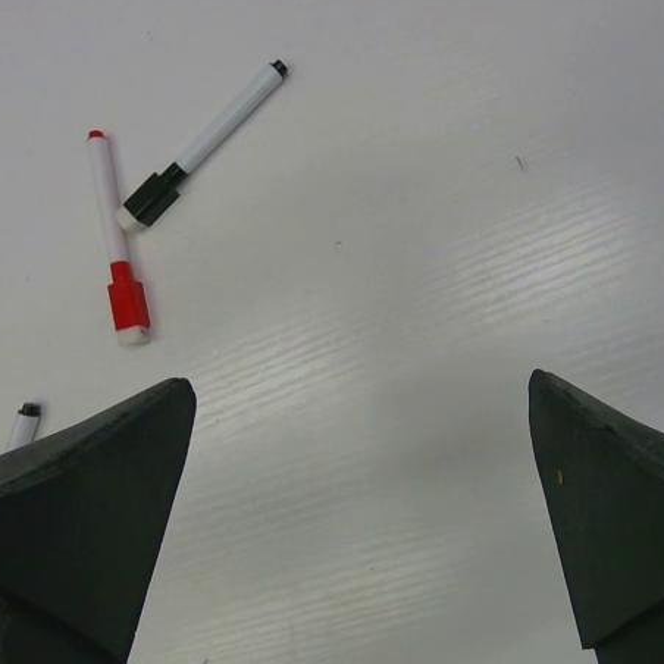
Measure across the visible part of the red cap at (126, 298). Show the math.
Real span ~ 3.3 cm
Edges: (120, 261), (132, 326)
Span in pixels = sqrt((132 - 120)**2 + (326 - 261)**2) = 66 px
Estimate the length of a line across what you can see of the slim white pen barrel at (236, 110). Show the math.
Real span ~ 6.6 cm
Edges: (180, 167), (277, 70)
Span in pixels = sqrt((277 - 180)**2 + (167 - 70)**2) = 137 px
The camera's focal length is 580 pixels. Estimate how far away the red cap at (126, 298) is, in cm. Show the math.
Depth = focal length * real span / span in pixels = 580 * 3.3 / 66 = 29.0 cm
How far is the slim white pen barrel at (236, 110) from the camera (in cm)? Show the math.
Depth = focal length * real span / span in pixels = 580 * 6.6 / 137 = 27.9 cm
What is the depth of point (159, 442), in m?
0.127
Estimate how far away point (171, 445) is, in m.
0.134
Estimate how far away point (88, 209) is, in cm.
29.6
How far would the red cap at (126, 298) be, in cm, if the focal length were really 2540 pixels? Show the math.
Depth = focal length * real span / span in pixels = 2540 * 3.3 / 66 = 127.0 cm
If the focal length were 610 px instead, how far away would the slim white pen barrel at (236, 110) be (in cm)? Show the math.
Depth = focal length * real span / span in pixels = 610 * 6.6 / 137 = 29.4 cm
